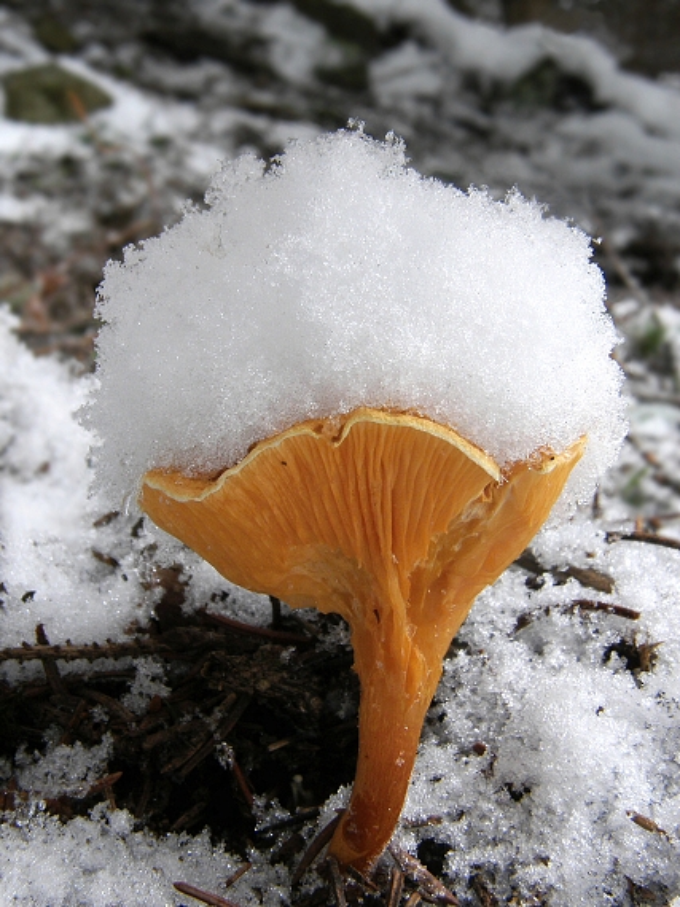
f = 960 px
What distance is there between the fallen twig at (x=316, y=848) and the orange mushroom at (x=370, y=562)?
3.7 cm

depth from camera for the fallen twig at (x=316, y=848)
11.5 cm

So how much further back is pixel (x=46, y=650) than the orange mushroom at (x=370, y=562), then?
2.1 cm

